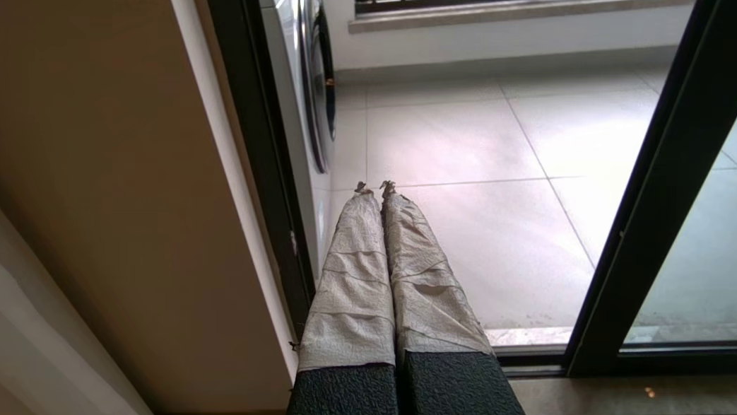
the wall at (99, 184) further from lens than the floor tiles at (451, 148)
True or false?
false
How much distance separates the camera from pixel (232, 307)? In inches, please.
24.4 in, roughly.
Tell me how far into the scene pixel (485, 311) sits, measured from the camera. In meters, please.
Estimated at 1.139 m.
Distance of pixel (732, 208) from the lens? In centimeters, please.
It's about 140.5 cm away.
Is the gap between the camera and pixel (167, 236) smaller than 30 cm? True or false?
false
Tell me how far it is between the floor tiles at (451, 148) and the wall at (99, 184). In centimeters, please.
The distance is about 137.9 cm.
